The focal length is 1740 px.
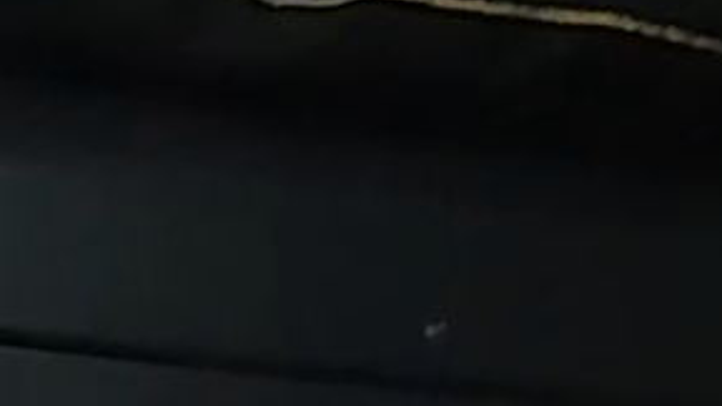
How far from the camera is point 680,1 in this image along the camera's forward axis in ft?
1.362

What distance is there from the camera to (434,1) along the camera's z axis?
0.415 m

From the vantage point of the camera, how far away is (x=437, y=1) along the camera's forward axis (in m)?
0.415

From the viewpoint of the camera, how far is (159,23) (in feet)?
1.449

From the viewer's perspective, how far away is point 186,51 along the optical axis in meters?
0.447
